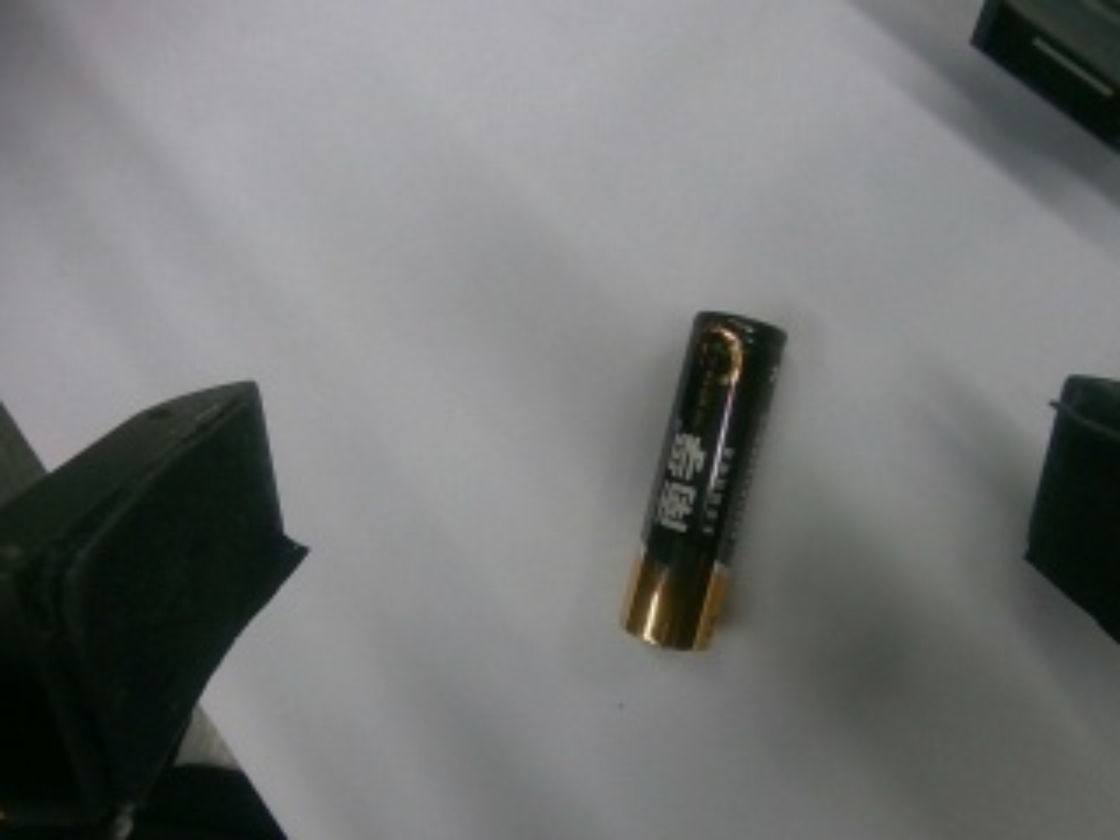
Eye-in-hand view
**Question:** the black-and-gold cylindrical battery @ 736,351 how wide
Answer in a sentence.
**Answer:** The black-and-gold cylindrical battery @ 736,351 is roughly 1.3 cm across.

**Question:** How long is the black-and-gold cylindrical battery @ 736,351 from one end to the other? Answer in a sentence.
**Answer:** Tip to tip, the black-and-gold cylindrical battery @ 736,351 measures about 4.9 cm.

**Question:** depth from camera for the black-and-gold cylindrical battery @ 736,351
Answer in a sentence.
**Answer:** The distance from the camera to the black-and-gold cylindrical battery @ 736,351 is 10.9 cm.

